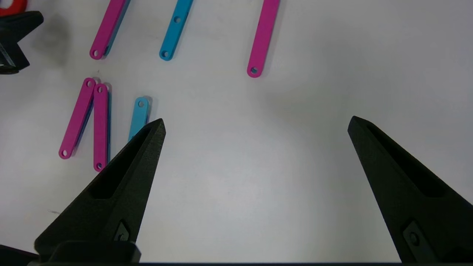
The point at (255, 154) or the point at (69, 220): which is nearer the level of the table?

The point at (255, 154)

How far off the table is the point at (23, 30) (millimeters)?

55 mm

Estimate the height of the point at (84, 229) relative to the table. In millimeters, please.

254 mm

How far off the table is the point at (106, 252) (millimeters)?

258 mm

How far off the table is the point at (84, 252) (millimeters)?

260 mm

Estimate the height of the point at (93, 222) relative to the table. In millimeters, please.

251 mm

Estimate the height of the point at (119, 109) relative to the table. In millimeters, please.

0 mm

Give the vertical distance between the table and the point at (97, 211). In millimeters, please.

247 mm

